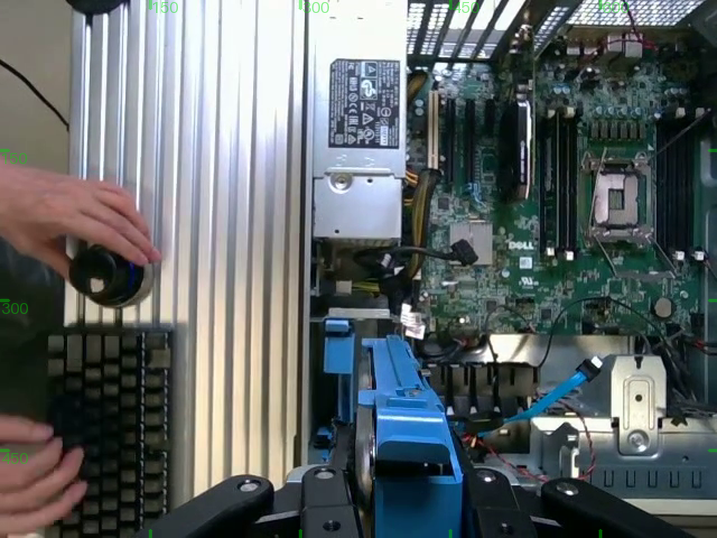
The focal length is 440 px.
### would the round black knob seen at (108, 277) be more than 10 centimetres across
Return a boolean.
False

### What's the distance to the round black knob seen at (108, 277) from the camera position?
Roughly 43 centimetres

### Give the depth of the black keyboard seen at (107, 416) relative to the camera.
Roughly 44 centimetres

